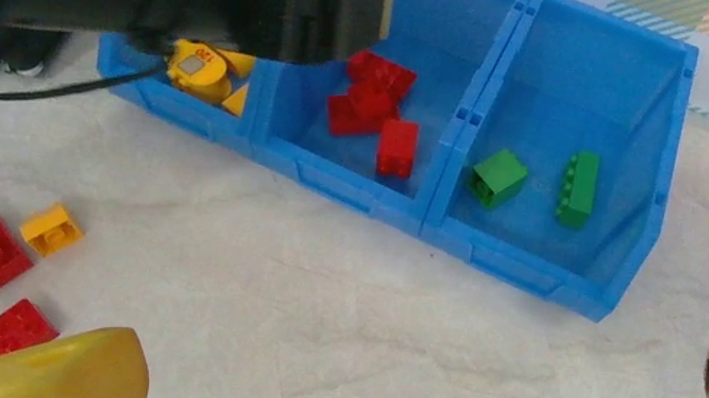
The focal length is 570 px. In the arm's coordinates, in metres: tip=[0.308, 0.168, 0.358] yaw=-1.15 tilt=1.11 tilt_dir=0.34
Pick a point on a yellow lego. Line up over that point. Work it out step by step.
Yellow lego: at (52, 229)
Going straight down, the gripper lands: below the image
Gap right in the image ≈ -0.236 m
Gap up in the image ≈ 0.178 m
Image right, in the arm's axes = (cos(yaw), sin(yaw)) = (cos(-1.15), sin(-1.15)) = (0.408, -0.913)
Image up, in the arm's axes = (-sin(yaw), cos(yaw)) = (0.913, 0.408)
Move = gap right × image right + gap up × image up = -0.236 × (0.408, -0.913) + 0.178 × (0.913, 0.408) = (0.066, 0.288) m
New position = tip + move = (0.308, 0.168) + (0.066, 0.288) = (0.374, 0.456) m
Distance to move = √(0.066² + 0.288²) = 0.295 m
Lined up before the move (within 0.02 m)? 0.295 ≥ 0.02, so no
